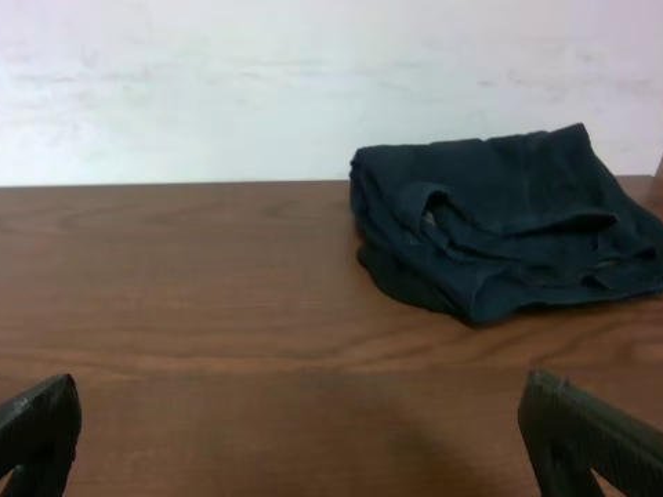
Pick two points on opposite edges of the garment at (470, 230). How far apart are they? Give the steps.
Actual size ≈ 25.7 cm
Opposite edges: (363, 242), (647, 211)
Size in pixels = √((647 - 363)² + (242 - 211)²) = 286 px
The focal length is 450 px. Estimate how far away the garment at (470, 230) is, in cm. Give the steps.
Distance = focal length × actual size / size in pixels = 450 × 25.7 / 286 = 40.4 cm
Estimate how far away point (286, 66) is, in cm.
54.4
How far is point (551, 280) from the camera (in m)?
0.350
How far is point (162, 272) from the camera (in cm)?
43.3
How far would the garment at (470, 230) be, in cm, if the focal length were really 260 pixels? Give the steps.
Distance = focal length × actual size / size in pixels = 260 × 25.7 / 286 = 23.4 cm
